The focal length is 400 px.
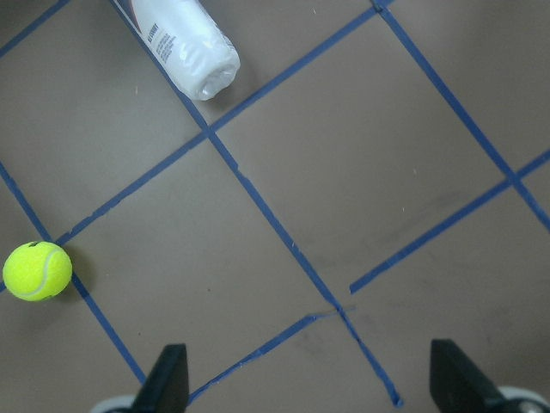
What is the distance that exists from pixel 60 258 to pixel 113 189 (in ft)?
0.320

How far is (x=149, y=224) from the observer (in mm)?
476

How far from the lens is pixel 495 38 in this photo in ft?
1.413

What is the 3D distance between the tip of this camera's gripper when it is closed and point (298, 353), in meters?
0.317

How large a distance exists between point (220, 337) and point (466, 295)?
0.281 meters

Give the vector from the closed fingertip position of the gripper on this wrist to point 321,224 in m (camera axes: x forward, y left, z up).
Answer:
(0.293, -0.040, 0.038)

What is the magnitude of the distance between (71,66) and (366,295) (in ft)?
1.458

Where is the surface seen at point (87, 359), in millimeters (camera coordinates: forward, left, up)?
(486, 231, -185)

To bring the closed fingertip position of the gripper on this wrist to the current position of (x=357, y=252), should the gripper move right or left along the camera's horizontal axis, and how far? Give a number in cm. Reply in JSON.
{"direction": "right", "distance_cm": 8.0}

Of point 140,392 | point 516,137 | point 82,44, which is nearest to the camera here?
point 140,392

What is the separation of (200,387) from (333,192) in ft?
0.911

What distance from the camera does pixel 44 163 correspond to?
49.0 cm

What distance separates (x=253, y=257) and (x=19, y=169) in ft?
1.026

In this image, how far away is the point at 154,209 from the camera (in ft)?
1.559

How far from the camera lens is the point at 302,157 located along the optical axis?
17.92 inches

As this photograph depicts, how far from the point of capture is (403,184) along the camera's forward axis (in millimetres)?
443

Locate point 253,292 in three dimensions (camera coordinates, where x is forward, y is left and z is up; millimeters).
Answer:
(463, 26, -98)

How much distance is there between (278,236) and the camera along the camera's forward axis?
1.506ft

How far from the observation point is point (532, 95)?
0.427 m

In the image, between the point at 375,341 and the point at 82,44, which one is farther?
the point at 82,44

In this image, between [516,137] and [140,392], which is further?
[516,137]

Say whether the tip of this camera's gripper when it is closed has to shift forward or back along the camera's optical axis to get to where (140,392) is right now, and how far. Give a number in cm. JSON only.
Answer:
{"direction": "back", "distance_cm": 4.6}

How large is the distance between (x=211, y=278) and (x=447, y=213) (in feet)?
0.904

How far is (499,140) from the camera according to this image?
0.431 meters

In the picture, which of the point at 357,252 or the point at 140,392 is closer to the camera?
the point at 140,392

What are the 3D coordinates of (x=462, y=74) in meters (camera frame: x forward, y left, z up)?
(0.435, -0.204, 0.146)

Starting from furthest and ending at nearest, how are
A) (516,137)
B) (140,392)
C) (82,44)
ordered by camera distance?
(82,44) → (516,137) → (140,392)
